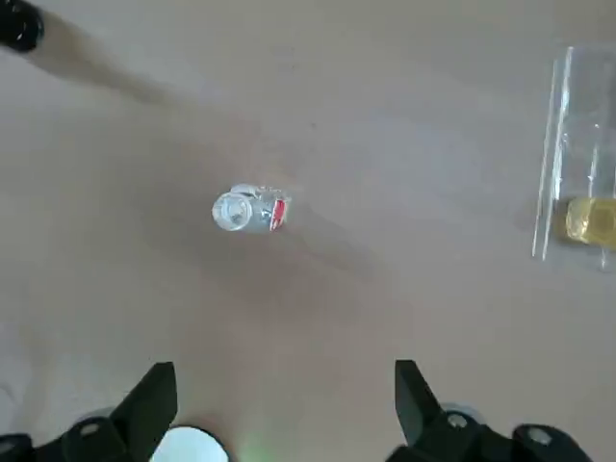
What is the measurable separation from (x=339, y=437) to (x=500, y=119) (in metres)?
0.56

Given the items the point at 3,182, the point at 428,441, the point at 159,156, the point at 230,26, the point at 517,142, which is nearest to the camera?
the point at 428,441

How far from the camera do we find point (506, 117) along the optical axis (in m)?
0.53

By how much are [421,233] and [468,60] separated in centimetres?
25.7

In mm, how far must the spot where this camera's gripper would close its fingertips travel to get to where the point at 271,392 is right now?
518

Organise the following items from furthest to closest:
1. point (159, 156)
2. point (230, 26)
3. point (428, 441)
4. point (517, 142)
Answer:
point (159, 156)
point (230, 26)
point (517, 142)
point (428, 441)

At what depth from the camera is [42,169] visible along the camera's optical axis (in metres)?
0.65

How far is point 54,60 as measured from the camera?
628mm

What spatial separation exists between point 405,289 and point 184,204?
0.38 metres

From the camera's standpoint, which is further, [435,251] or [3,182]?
[3,182]

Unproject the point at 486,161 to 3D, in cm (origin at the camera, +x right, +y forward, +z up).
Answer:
(25.7, 53.9, 10.4)

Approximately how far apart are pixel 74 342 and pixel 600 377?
863 millimetres

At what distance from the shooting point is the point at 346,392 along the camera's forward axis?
60.4 cm

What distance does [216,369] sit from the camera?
63.7cm

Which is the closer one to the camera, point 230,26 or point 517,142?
point 517,142

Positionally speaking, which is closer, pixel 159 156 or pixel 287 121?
pixel 287 121

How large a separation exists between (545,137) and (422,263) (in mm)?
248

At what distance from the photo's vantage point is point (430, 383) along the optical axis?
0.58 m

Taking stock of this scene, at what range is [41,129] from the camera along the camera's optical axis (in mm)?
644

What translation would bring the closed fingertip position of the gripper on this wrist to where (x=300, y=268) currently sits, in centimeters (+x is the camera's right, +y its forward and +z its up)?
(-0.5, 44.1, -0.2)

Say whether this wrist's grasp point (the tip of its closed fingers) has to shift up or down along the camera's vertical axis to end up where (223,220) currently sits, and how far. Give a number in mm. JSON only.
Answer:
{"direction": "up", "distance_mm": 68}

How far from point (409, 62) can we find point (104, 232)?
0.57m

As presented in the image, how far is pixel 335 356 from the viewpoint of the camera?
0.60 metres

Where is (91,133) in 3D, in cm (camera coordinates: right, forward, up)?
(-37.0, 63.1, 16.9)

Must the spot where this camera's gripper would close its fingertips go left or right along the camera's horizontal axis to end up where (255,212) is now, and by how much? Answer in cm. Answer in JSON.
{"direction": "left", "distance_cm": 5.3}

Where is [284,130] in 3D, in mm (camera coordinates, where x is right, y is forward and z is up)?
(-39, 580, 159)

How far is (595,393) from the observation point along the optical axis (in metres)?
0.54
